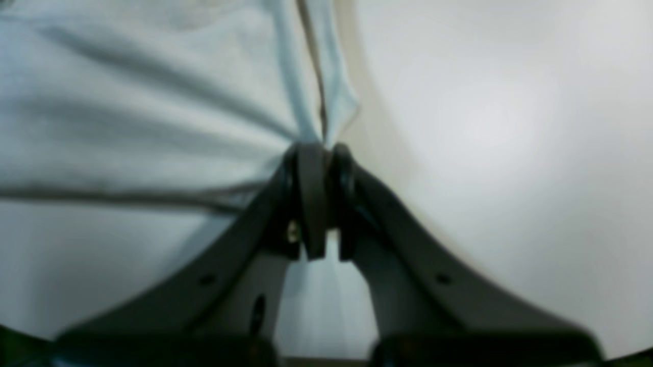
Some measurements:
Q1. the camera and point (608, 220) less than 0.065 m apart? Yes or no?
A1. No.

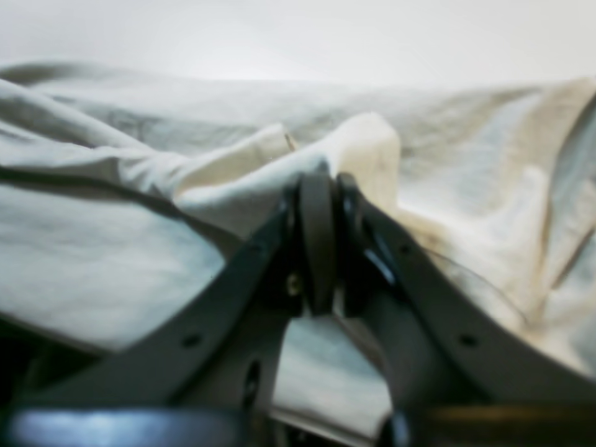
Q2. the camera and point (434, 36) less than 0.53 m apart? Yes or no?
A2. Yes.

